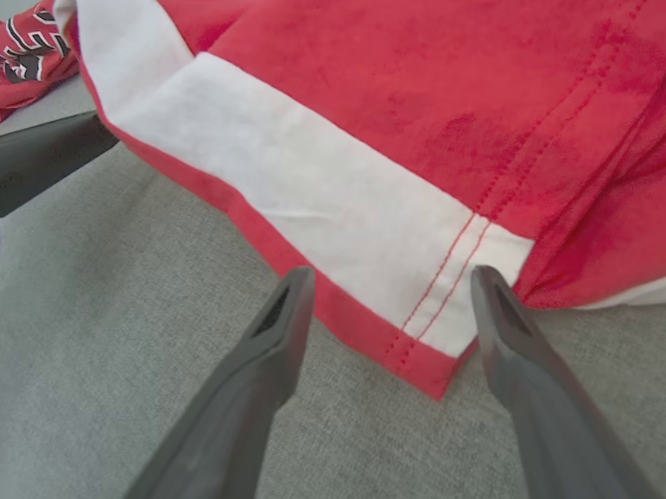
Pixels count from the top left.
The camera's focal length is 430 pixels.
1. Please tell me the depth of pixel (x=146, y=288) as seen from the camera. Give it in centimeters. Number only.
19.3
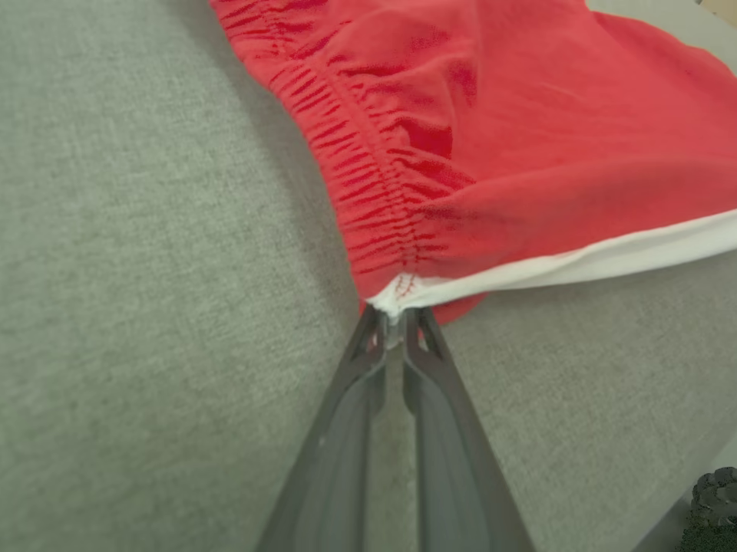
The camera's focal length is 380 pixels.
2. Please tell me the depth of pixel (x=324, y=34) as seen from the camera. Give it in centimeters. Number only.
13.0
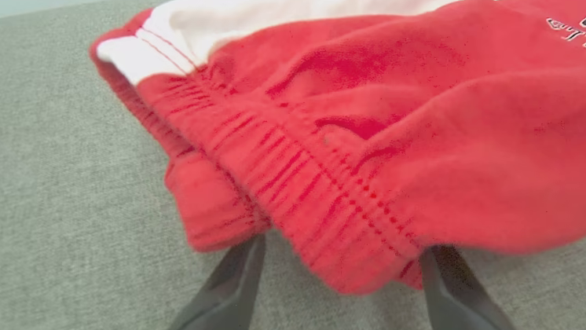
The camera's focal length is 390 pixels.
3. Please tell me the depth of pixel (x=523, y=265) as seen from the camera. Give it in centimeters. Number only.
11.8
